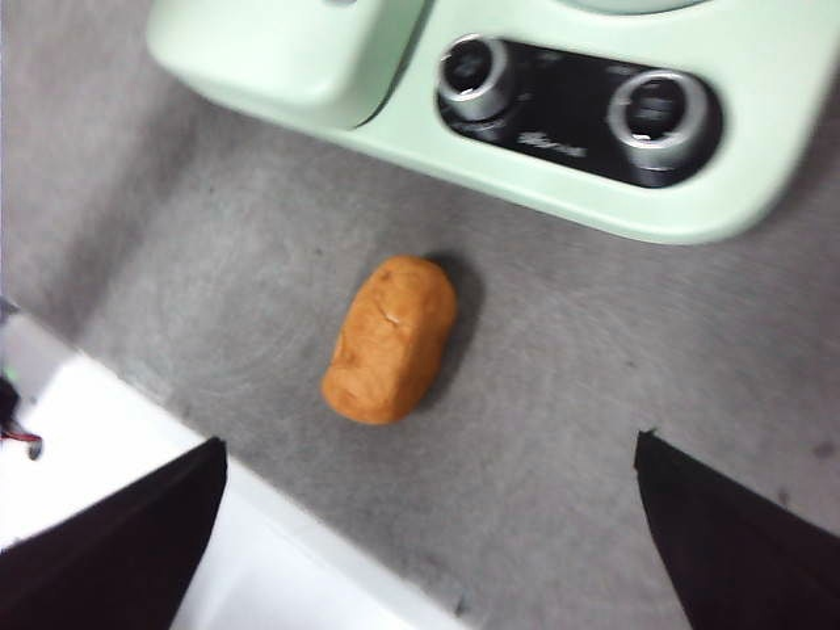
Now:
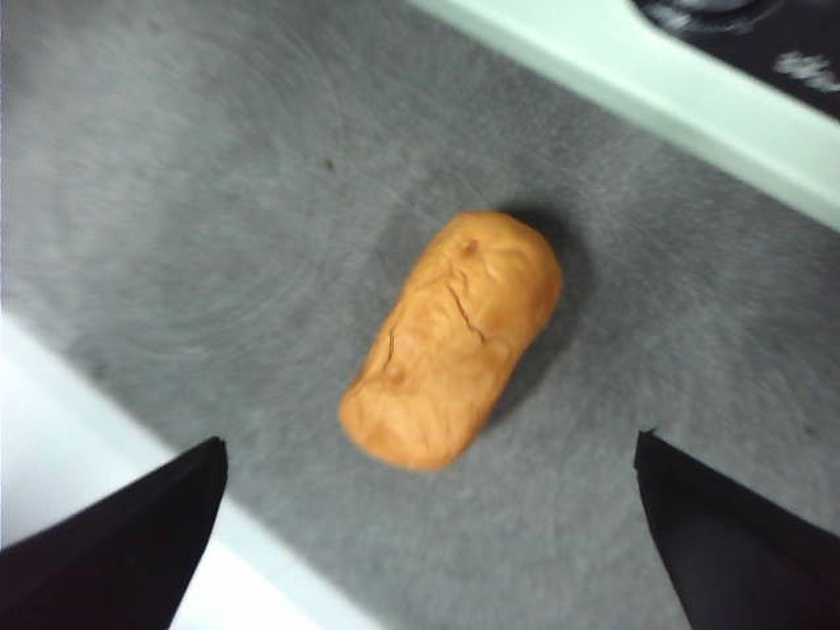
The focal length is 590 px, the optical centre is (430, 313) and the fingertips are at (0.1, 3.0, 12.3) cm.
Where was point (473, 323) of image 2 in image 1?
[388, 316]
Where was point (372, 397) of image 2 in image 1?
[337, 374]
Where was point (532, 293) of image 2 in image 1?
[422, 294]
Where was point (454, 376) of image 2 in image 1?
[381, 350]
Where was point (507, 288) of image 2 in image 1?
[406, 293]
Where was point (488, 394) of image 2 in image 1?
[402, 359]
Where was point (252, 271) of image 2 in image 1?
[278, 327]
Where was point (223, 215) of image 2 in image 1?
[258, 295]
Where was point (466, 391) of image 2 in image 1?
[388, 358]
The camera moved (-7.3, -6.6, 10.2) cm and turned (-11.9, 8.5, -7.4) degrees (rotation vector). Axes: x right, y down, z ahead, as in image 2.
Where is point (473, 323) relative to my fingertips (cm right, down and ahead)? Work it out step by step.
In image 1: (388, 316)
Lens distortion: small
Corrected for the turn = (388, 316) rotated by (11.9, -8.5, 7.4) degrees = (305, 179)
Shift in x = 305 - 473 = -168 px
Pixels from centre = 305 - 430 = -125 px
Depth = (focal length × move right - pixels from centre × move ahead) / shift = (590 × (-7.3) - (-125) × 10.2) / (-168) = (-4307 - (-1275)) / (-168) = -3032 / (-168) = 18.0 cm
Right of the camera = (x - centre x) × depth / focal length = (473 - 430) × 18.0 / 590 = 1.3 cm
Down from the camera = (y - centre y) × depth / focal length = (323 - 313) × 18.0 / 590 = 0.3 cm
From the fingertips = (right, down, depth) - fingertips = (1.3, 0.3, 18.0) - (0.1, 3.0, 12.3) = (1.2, -2.7, 5.7) cm
Would the fingertips close on that exact spot? no
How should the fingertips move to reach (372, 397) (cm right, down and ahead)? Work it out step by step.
In image 1: (337, 374)
Lens distortion: small
Corrected for the turn = (337, 374) rotated by (11.9, -8.5, 7.4) degrees = (245, 232)
Shift in y = 232 - 397 = -165 px
Pixels from centre = 232 - 313 = -81 px
Depth = (focal length × move down - pixels from centre × move ahead) / shift = (590 × (-6.6) - (-81) × 10.2) / (-165) = (-3894 - (-826.2)) / (-165) = -3067.8 / (-165) = 18.6 cm
Right of the camera = (x - centre x) × depth / focal length = (372 - 430) × 18.6 / 590 = -1.8 cm
Down from the camera = (y - centre y) × depth / focal length = (397 - 313) × 18.6 / 590 = 2.6 cm
From the fingertips = (right, down, depth) - fingertips = (-1.8, 2.6, 18.6) - (0.1, 3.0, 12.3) = (-1.9, -0.4, 6.3) cm
Would the fingertips close on that exact spot? no
